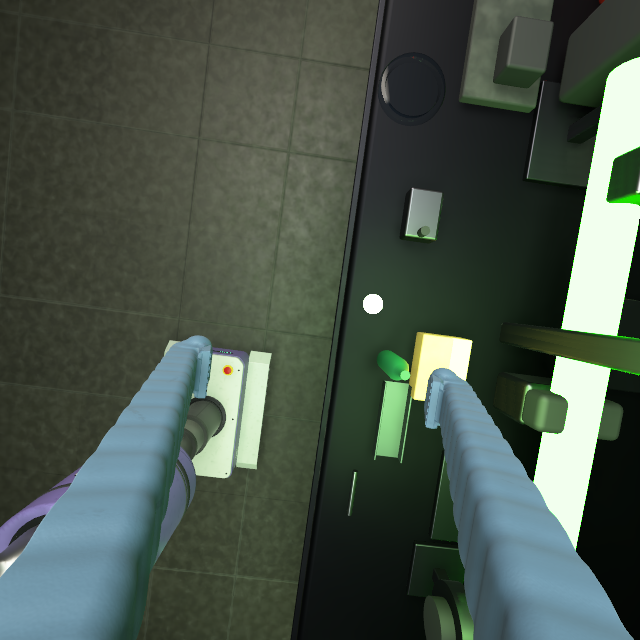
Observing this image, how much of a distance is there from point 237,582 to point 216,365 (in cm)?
126.4

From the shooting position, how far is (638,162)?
647mm

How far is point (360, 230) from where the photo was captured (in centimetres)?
90.9

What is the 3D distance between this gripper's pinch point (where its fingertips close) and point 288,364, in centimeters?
143.7

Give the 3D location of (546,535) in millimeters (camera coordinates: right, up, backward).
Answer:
(60, -57, -87)

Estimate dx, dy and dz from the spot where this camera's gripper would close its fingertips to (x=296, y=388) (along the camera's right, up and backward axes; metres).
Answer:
(-0.122, -0.307, -1.426)

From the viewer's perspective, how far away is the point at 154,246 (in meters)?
1.658

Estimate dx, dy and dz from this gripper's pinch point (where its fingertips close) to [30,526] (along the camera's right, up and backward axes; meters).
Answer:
(-0.543, -0.336, -0.319)

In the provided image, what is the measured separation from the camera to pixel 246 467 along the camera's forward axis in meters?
1.649

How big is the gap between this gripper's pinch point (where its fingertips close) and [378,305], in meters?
0.644

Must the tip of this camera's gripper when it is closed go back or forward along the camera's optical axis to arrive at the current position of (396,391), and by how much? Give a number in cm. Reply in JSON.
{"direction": "forward", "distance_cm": 63.8}

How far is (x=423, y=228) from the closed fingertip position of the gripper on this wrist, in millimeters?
654

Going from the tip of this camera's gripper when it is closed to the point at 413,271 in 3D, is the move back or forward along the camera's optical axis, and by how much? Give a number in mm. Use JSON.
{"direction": "forward", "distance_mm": 620}

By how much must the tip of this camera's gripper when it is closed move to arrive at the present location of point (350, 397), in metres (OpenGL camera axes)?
(0.088, -0.169, -0.640)

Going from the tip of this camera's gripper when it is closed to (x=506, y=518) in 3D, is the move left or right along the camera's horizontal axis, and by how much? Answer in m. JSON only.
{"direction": "right", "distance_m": 0.053}

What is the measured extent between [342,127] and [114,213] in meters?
1.217

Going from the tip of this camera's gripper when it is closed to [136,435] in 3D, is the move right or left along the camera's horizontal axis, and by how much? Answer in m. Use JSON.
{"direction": "left", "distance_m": 0.061}

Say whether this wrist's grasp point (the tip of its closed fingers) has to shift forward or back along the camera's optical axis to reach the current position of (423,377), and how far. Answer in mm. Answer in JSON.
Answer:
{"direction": "forward", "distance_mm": 580}

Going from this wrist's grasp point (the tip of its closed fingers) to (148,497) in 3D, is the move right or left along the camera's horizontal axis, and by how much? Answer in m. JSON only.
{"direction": "left", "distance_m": 0.043}

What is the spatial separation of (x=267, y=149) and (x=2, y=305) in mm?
1548
